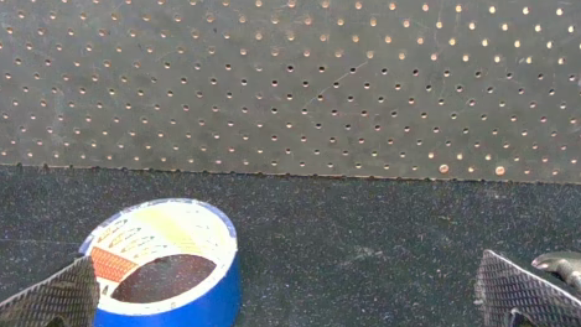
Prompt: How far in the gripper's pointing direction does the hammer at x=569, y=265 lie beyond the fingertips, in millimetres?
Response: The hammer at x=569, y=265: 135 millimetres.

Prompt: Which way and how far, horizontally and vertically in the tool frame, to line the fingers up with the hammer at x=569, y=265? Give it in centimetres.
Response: The sideways and vertical offset from the gripper's axis to the hammer at x=569, y=265 is 19.4 centimetres to the right and 14.0 centimetres down.

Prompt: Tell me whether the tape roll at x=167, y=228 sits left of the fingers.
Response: yes

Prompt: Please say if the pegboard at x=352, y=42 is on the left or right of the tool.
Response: Right, I think.

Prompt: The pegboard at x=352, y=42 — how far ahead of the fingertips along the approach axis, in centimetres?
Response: About 24.9 centimetres.

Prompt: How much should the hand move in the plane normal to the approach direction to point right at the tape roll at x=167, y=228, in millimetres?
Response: Move the gripper 86 millimetres to the left and 117 millimetres down.

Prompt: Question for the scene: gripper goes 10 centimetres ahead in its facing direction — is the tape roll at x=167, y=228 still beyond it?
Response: yes

